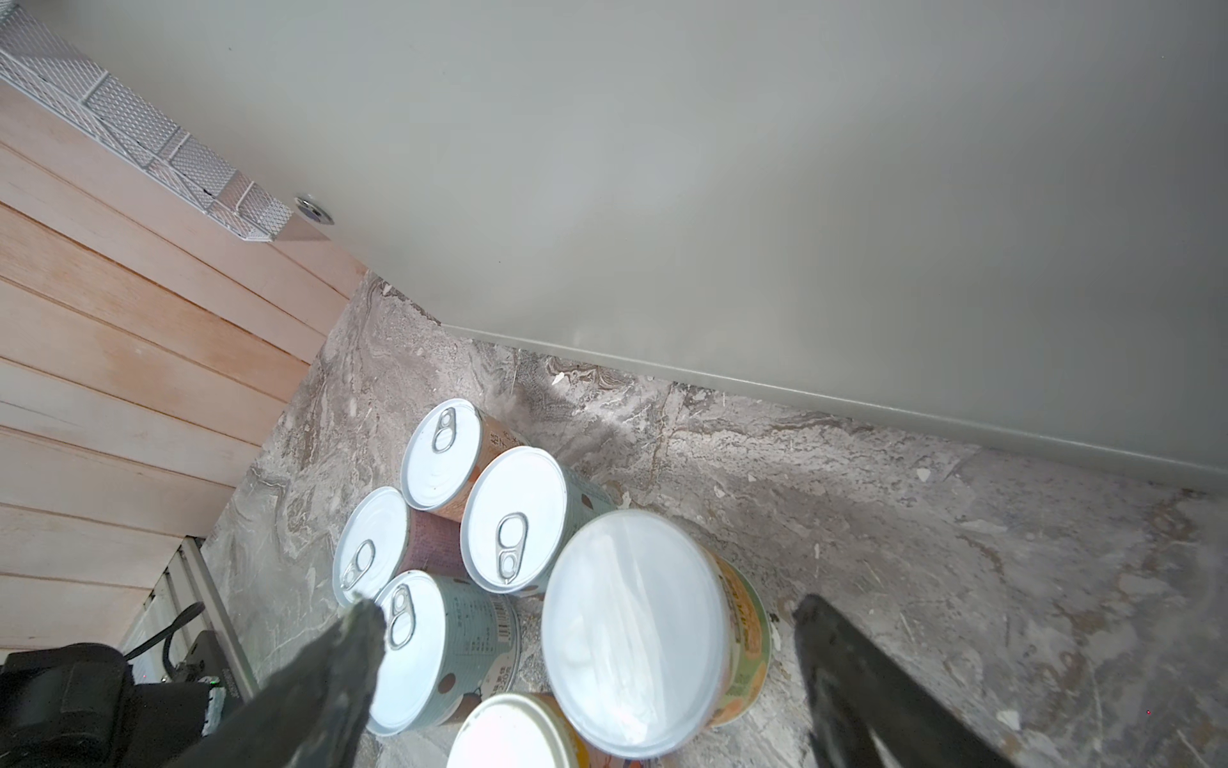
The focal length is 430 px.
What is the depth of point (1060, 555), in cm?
16.7
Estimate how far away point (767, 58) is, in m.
0.095
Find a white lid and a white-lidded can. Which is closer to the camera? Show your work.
White lid: pixel (633, 612), depth ≈ 15.7 cm
White-lidded can: pixel (535, 502), depth ≈ 23.6 cm
Depths: 15.7 < 23.6
Closer: white lid
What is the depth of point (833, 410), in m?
0.226
